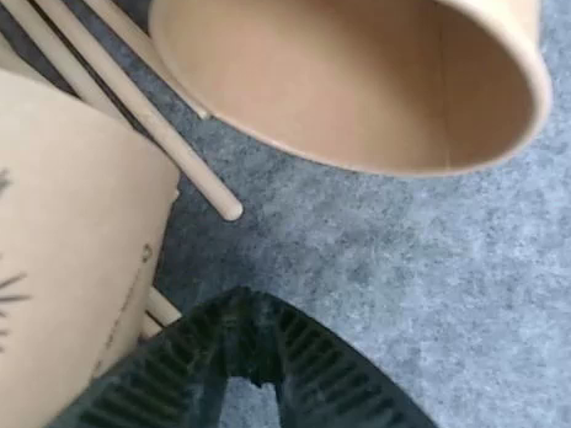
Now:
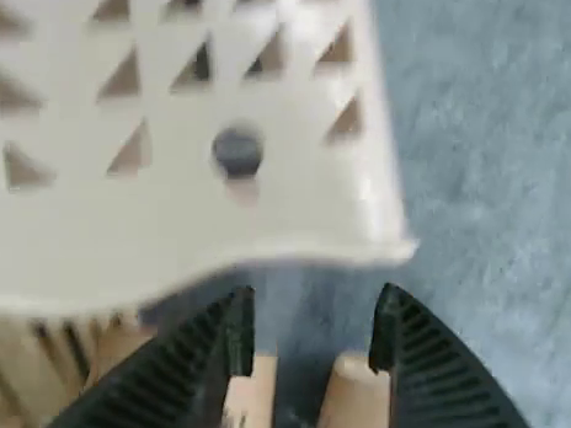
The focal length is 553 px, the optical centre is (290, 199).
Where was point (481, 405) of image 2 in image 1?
on the gripper
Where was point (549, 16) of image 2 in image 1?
out of view
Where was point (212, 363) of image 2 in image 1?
on the gripper
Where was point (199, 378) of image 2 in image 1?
on the gripper
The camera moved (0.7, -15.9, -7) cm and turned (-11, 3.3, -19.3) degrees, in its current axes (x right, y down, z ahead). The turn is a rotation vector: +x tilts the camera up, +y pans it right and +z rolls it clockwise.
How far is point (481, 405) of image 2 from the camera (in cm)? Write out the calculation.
Same point in image 1: it moves with the camera, so can't triangulate
Depth by eye ≈ 9.1 cm
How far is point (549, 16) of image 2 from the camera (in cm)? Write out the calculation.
Same point in image 1: out of view, so can't triangulate
Depth by eye ≈ 20.3 cm
